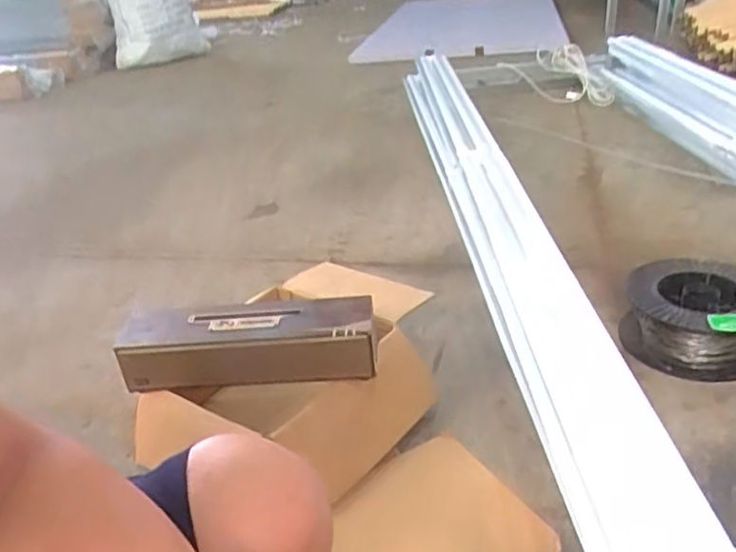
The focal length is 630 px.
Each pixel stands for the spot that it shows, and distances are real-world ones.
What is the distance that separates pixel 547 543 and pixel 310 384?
1.283 feet

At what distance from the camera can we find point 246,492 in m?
0.39

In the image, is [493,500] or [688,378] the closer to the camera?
[493,500]

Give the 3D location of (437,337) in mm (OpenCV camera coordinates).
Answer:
(136, 121, 1246)

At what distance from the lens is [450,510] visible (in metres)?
0.88

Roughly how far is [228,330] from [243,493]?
0.61 metres

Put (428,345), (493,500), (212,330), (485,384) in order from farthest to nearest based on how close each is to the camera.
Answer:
(428,345) > (485,384) > (212,330) > (493,500)

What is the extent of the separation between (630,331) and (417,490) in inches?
21.11

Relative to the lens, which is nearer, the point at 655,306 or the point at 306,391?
the point at 306,391

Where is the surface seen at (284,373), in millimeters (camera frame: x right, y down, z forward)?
(-128, 149, 960)

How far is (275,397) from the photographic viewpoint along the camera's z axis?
959 millimetres

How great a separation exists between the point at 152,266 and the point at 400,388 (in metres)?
1.07

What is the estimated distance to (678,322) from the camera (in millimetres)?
1062

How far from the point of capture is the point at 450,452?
3.174ft

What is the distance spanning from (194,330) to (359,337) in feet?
0.88

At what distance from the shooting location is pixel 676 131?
2473mm

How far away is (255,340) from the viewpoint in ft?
3.11

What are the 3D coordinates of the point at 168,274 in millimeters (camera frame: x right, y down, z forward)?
(-553, -3, 1739)

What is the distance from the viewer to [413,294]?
119.5 cm

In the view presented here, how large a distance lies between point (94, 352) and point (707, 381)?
1241 mm

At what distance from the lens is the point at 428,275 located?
1.44 meters

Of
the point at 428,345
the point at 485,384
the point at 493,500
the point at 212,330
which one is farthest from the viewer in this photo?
the point at 428,345

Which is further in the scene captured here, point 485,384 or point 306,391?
point 485,384
